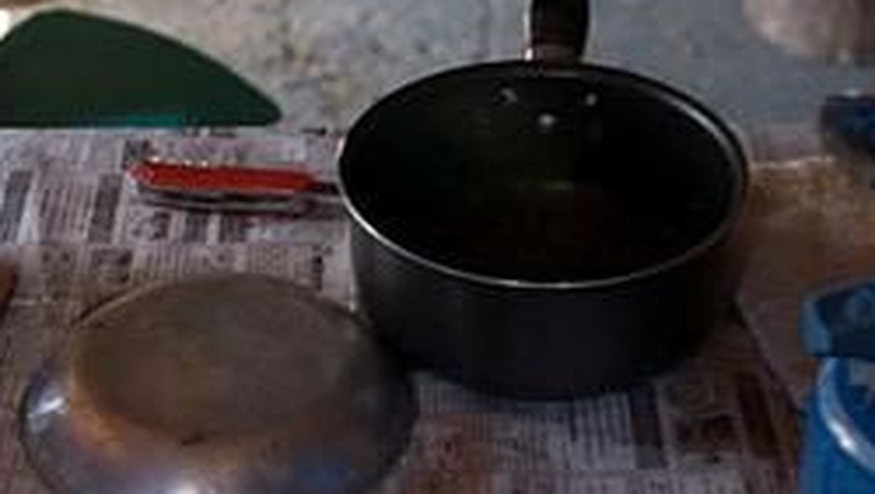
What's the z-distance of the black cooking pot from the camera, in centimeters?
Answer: 136
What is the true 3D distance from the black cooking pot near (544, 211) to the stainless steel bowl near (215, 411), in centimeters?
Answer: 20
